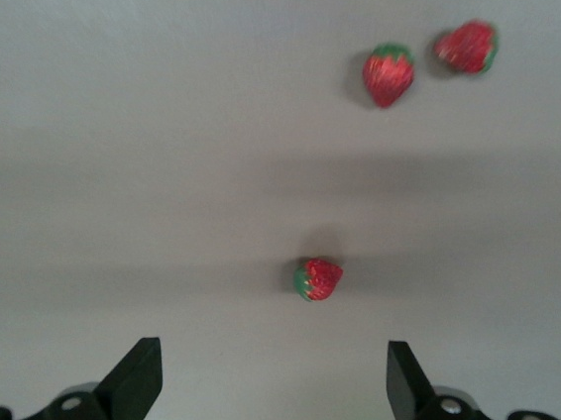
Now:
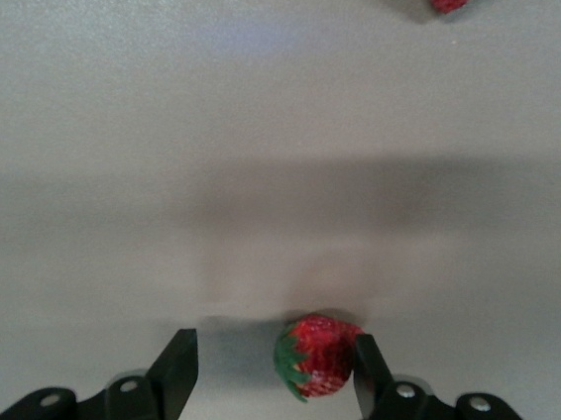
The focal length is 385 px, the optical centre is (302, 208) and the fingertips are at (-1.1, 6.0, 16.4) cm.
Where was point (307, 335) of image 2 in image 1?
[312, 267]
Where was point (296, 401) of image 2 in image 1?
[305, 301]
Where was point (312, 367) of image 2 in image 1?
[315, 282]
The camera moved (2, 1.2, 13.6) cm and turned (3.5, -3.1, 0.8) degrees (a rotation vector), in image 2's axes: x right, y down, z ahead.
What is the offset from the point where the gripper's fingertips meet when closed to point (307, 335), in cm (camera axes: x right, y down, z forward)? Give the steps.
In image 1: (312, 267)
Lens distortion: small
Without the rotation = (312, 267) rotated by (-3.5, 3.1, -0.8) degrees = (334, 291)
Shift in y = 291 - 335 = -44 px
Pixels from centre = 291 - 208 = 83 px
Depth = (focal length · move down - pixels from centre · move ahead) / shift = (385 · 1.2 - 83 · 13.6) / (-44) = (462 - 1128.8) / (-44) = -666.8 / (-44) = 15.2 cm
Right of the camera = (x - centre x) · depth / focal length = (307 - 302) · 15.2 / 385 = 0.2 cm
Down from the camera = (y - centre y) · depth / focal length = (335 - 208) · 15.2 / 385 = 5.0 cm
From the fingertips = (right, down, depth) - fingertips = (0.2, 5.0, 15.2) - (-1.1, 6.0, 16.4) = (1.3, -1.0, -1.2) cm
Would closing now pinch that exact spot? maybe
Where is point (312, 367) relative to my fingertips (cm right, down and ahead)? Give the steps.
In image 1: (315, 282)
Lens distortion: small
Without the rotation = (315, 282) rotated by (-3.5, 3.1, -0.8) degrees = (337, 307)
Shift in y = 307 - 367 = -60 px
Pixels from centre = 307 - 208 = 99 px
Depth = (focal length · move down - pixels from centre · move ahead) / shift = (385 · 1.2 - 99 · 13.6) / (-60) = (462 - 1346.4) / (-60) = -884.4 / (-60) = 14.7 cm
Right of the camera = (x - centre x) · depth / focal length = (312 - 302) · 14.7 / 385 = 0.4 cm
Down from the camera = (y - centre y) · depth / focal length = (367 - 208) · 14.7 / 385 = 6.1 cm
From the fingertips = (right, down, depth) - fingertips = (0.4, 6.1, 14.7) - (-1.1, 6.0, 16.4) = (1.5, 0.1, -1.7) cm
Would closing now pinch that exact spot? yes
